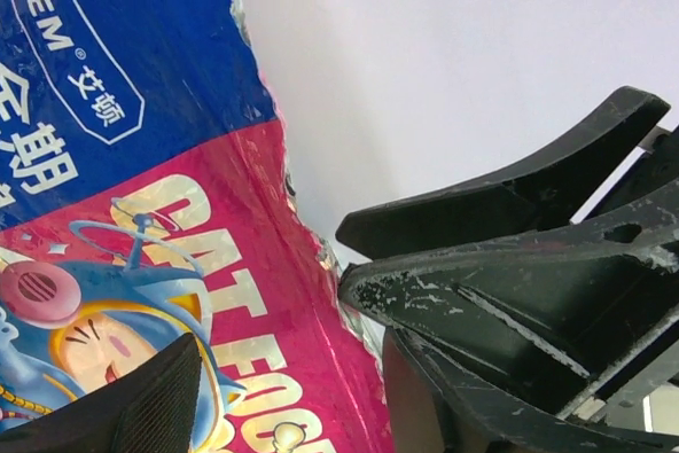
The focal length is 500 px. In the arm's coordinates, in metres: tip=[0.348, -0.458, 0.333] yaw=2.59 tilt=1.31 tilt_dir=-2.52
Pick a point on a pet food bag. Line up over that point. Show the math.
Pet food bag: at (51, 224)
Going straight down, the gripper lands at: (118, 352)
Gap right in the picture ≈ -0.041 m
Gap up in the picture ≈ 0.040 m
Picture right, in the arm's axes = (cos(yaw), sin(yaw)) = (cos(2.59), sin(2.59)) = (-0.852, 0.524)
Picture up, in the arm's axes = (-sin(yaw), cos(yaw)) = (-0.524, -0.852)
Move = gap right × picture right + gap up × picture up = -0.041 × (-0.852, 0.524) + 0.040 × (-0.524, -0.852) = (0.014, -0.056) m
Target = tip + move = (0.348, -0.458) + (0.014, -0.056) = (0.362, -0.514) m
Length of the move = √(0.014² + (-0.056)²) = 0.058 m
Lined up before the move (within 0.02 m)? 0.058 ≥ 0.02, so no
